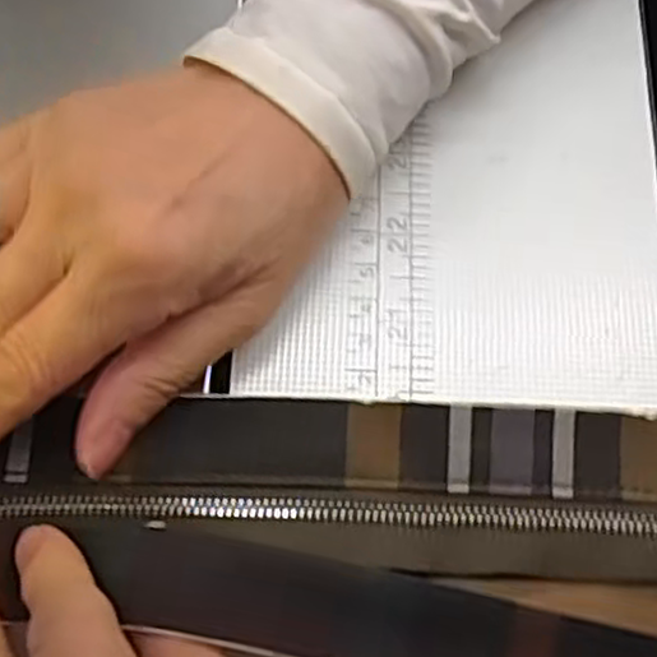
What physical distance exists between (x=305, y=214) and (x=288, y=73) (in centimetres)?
3.6

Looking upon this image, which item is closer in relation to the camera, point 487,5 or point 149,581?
point 149,581

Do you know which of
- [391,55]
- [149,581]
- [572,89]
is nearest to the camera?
[149,581]

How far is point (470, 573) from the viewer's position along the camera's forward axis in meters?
0.23

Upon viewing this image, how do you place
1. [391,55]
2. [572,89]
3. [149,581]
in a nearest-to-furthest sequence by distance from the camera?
[149,581] < [391,55] < [572,89]

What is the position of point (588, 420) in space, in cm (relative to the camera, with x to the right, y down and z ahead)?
(6.6, 2.3, 23.5)

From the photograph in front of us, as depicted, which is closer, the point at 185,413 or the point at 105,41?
the point at 185,413

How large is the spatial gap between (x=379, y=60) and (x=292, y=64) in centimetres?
2.3

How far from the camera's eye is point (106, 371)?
21.9 cm

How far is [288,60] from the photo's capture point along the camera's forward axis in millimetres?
226

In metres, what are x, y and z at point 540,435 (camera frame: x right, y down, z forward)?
(0.053, 0.026, 0.234)

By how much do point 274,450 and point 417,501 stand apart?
38mm

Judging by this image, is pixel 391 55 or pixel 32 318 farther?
pixel 391 55

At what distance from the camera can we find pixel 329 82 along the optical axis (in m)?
0.23

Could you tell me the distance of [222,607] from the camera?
8.21 inches

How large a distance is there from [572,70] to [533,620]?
6.27 inches

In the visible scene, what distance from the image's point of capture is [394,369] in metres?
0.25

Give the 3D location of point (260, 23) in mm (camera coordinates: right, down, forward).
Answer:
(-17, -78, 233)

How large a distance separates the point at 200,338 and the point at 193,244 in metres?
0.03

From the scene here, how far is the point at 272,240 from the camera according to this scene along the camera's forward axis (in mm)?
220

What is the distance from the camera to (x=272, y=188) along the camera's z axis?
218 mm

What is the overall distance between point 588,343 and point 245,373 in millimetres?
93

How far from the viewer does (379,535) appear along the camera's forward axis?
0.23 m
